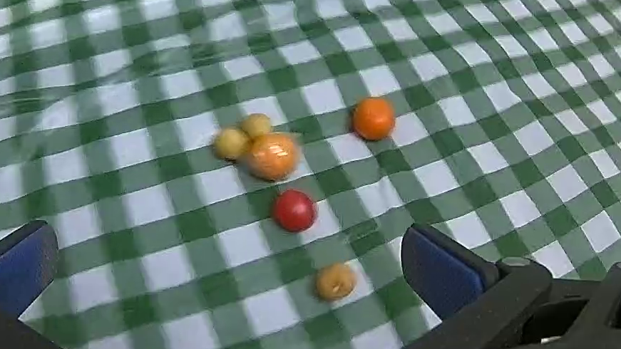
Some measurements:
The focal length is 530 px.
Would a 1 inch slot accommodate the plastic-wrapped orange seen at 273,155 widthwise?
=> No.
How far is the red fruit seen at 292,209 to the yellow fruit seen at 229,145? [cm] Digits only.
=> 7.8
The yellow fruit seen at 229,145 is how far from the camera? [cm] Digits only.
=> 43.3
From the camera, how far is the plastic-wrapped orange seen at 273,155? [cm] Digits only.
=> 41.3
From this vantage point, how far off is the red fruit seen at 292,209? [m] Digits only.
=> 0.388
